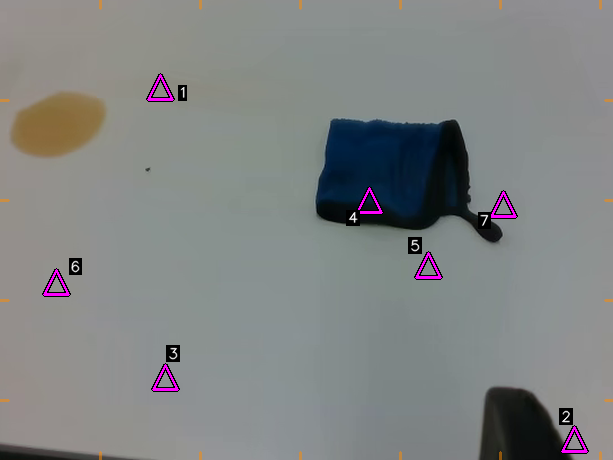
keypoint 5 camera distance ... 537mm
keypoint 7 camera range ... 572mm
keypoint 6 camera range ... 529mm
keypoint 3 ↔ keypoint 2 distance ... 281mm
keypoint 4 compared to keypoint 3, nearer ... keypoint 3
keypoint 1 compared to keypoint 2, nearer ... keypoint 2
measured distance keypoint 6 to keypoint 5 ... 288mm
